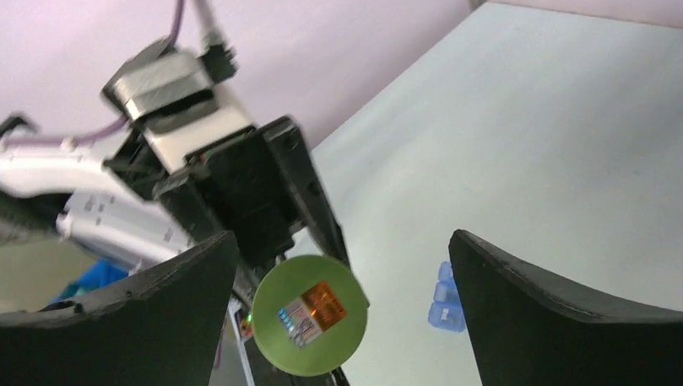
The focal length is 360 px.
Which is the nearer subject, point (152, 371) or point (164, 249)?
point (152, 371)

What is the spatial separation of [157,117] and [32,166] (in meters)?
0.281

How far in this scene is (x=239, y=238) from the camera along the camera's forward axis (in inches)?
9.90

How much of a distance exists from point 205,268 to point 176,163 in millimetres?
130

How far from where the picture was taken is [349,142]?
79.3 cm

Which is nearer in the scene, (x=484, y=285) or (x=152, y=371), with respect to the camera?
(x=152, y=371)

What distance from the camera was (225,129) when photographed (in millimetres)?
229

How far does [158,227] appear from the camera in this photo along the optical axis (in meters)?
0.505

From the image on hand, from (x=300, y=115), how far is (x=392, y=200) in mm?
336

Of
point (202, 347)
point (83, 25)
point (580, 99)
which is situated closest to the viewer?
point (202, 347)

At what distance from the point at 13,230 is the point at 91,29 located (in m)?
0.358

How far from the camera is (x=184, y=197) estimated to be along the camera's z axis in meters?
0.206

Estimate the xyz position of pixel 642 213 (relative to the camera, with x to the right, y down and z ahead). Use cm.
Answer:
(35.2, 2.4, 41.6)

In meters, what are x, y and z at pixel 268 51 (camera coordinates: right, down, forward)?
(-0.149, -0.286, 0.737)

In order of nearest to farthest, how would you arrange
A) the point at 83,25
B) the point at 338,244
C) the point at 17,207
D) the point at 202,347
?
the point at 202,347 < the point at 338,244 < the point at 17,207 < the point at 83,25

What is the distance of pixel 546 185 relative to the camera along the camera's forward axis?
498 millimetres

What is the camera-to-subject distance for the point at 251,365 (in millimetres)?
572

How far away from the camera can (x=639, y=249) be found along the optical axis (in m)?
0.397

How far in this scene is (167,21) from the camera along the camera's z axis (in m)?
0.642

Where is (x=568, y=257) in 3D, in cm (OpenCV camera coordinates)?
(27.3, 7.8, 43.0)

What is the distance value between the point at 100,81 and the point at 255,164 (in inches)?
23.05

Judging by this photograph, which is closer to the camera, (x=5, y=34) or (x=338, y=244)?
(x=338, y=244)

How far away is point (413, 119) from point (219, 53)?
0.575 metres
